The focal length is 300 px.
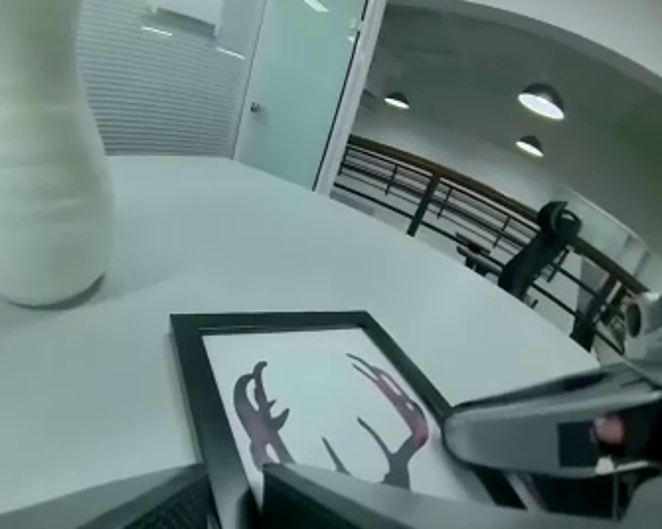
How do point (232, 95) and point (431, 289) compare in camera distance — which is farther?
point (232, 95)

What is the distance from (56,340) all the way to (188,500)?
0.390ft

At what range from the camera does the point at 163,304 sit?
6.88 inches

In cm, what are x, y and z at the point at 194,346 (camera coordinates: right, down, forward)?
(-7.0, 4.3, 14.0)

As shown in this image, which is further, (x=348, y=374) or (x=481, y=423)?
(x=348, y=374)

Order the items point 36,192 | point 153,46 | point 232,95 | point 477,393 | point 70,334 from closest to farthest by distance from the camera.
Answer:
point 36,192 → point 70,334 → point 477,393 → point 153,46 → point 232,95

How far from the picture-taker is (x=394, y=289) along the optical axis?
0.345 meters

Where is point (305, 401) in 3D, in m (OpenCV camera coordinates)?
(-0.010, 0.069, 0.141)

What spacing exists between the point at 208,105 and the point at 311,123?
114.1cm

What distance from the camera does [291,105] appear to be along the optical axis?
7.447 feet

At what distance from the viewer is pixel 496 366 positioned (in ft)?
0.909

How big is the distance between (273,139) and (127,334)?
2.539 meters

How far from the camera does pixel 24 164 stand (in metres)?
0.091

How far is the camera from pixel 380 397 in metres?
0.166

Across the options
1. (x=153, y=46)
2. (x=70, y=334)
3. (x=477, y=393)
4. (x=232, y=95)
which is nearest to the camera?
(x=70, y=334)

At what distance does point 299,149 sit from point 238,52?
1117 mm

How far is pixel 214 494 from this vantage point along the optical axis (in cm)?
8.5

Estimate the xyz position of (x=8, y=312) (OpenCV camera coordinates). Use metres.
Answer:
(-0.189, 0.022, 0.109)

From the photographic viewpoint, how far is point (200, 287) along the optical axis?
0.209 metres

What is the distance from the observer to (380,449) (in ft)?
0.436

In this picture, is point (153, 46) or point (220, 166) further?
point (153, 46)

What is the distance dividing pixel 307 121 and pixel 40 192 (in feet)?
7.920

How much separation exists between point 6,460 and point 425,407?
217 millimetres
